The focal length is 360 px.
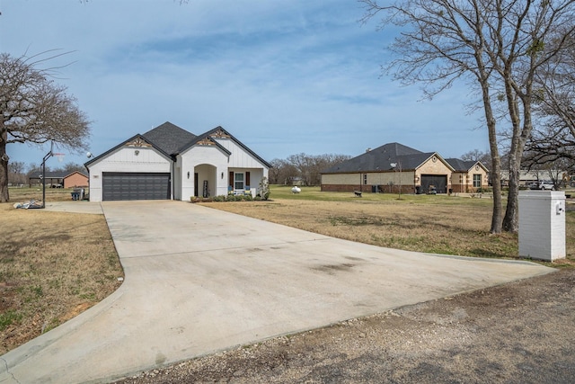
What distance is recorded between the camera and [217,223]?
13414mm

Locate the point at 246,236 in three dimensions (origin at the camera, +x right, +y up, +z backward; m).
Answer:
(-1.19, -1.28, -10.52)

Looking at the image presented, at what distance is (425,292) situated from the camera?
525cm

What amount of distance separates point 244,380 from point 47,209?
20.6 m

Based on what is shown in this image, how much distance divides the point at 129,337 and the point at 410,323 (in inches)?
119

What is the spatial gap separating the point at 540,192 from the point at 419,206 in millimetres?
17549

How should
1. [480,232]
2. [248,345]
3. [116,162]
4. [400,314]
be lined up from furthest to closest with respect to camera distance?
1. [116,162]
2. [480,232]
3. [400,314]
4. [248,345]

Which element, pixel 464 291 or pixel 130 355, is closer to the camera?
pixel 130 355

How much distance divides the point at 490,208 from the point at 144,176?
2430cm

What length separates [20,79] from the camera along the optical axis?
1138 cm

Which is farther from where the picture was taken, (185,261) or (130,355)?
(185,261)

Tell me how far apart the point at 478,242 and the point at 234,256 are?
6763 millimetres

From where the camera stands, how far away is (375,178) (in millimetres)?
47406

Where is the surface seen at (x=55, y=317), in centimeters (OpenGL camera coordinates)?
(-270, -145, -421)

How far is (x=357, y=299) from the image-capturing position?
492cm

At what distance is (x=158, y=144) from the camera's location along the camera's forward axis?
3058 cm

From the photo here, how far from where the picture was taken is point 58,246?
8570mm

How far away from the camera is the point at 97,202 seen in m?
25.0

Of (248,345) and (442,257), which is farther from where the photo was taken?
(442,257)

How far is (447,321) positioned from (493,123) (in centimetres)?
924

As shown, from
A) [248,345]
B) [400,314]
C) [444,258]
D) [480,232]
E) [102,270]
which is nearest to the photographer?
[248,345]

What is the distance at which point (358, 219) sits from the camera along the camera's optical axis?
15.1m

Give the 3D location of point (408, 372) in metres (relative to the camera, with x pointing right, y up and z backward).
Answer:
(1.00, -1.49, -2.99)
